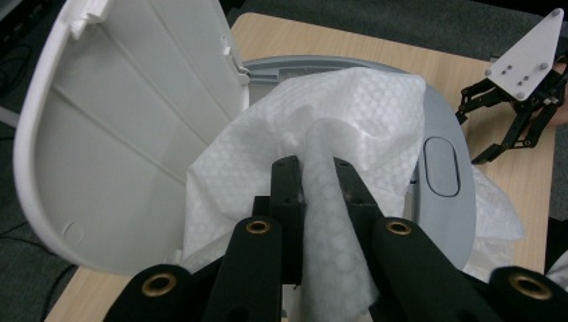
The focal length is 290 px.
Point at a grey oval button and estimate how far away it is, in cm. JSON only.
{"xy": [442, 177], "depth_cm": 18.3}
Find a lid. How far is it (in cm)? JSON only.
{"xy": [138, 91], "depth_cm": 12.8}
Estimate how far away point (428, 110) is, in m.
0.203
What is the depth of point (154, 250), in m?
0.134
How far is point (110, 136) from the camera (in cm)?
11.3
